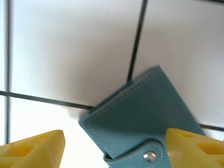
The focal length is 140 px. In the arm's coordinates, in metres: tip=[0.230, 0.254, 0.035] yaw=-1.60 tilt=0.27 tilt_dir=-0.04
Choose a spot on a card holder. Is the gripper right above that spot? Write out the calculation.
Card holder: pixel (147, 116)
Spot straight below the gripper: (114, 123)
Gap right in the image ~ 0.026 m
Gap up in the image ~ 0.006 m
Image right, in the arm's axes = (cos(yaw), sin(yaw)) = (cos(-1.60), sin(-1.60)) = (-0.029, -1.000)
Image up, in the arm's axes = (-sin(yaw), cos(yaw)) = (1.000, -0.029)
Move = gap right * image right + gap up * image up = 0.026 * (-0.029, -1.000) + 0.006 * (1.000, -0.029) = (0.005, -0.026) m
Target = tip + move = (0.230, 0.254) + (0.005, -0.026) = (0.235, 0.228) m
Distance to move = sqrt(0.005**2 + (-0.026)**2) = 0.026 m
Lined up (within 0.02 m)? 0.026 >= 0.02, so no
